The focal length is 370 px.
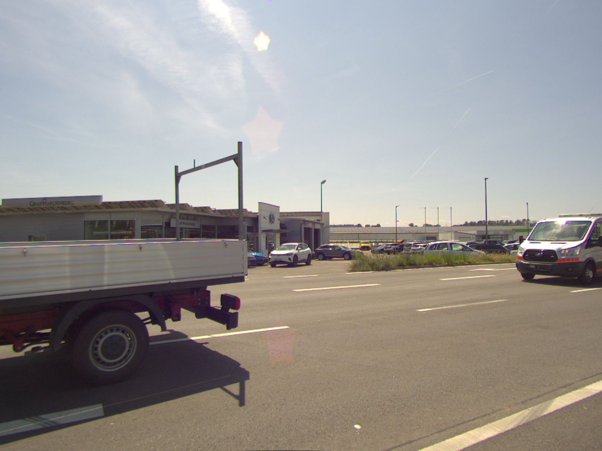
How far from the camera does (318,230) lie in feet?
168

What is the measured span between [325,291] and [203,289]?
549 cm

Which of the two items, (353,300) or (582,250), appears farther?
(582,250)

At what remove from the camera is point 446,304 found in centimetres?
787

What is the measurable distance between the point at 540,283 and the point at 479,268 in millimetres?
4719

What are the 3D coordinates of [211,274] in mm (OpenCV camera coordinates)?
(-1025, 535, 4197)

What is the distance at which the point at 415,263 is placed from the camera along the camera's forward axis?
58.2ft

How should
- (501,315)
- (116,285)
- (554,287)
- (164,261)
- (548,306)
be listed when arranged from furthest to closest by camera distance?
(554,287), (548,306), (501,315), (164,261), (116,285)

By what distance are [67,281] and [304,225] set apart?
49.9 m

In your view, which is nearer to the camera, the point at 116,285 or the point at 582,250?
the point at 116,285

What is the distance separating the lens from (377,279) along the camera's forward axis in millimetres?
12083

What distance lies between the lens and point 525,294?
370 inches

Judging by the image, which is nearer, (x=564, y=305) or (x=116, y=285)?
(x=116, y=285)

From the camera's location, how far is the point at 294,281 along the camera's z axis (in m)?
11.7

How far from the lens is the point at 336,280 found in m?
12.0

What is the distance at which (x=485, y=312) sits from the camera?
23.3 feet

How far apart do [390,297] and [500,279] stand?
577 centimetres

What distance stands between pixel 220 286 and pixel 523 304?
21.3 feet

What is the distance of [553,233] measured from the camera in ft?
46.7

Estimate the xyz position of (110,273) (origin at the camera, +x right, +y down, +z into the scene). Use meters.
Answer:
(-1.83, 0.44, 3.47)

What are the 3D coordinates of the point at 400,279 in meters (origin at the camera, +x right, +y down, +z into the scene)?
(3.24, 1.70, 12.19)

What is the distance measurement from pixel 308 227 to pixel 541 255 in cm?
3519

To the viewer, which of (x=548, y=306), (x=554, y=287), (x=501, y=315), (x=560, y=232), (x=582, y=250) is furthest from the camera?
(x=560, y=232)
